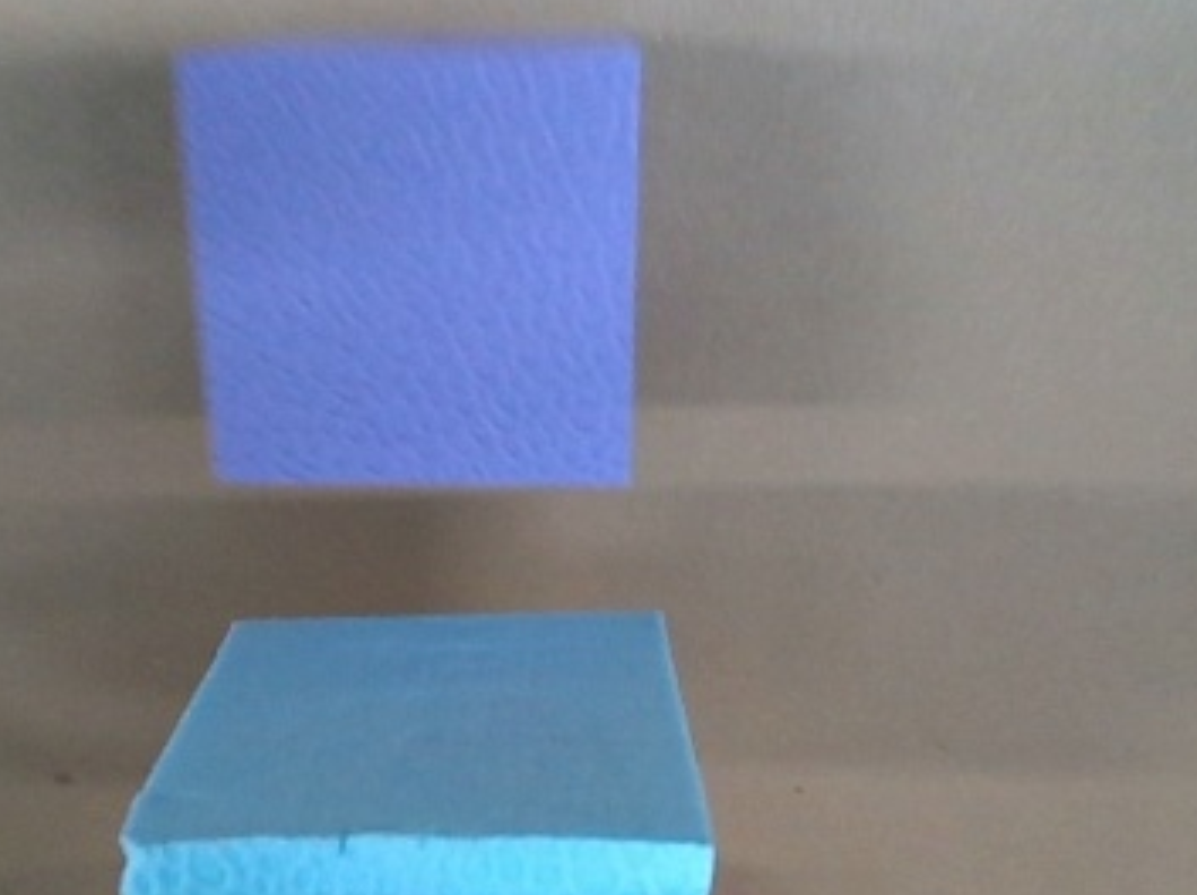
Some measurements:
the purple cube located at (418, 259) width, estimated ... 63 mm
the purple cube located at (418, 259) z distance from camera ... 185 mm
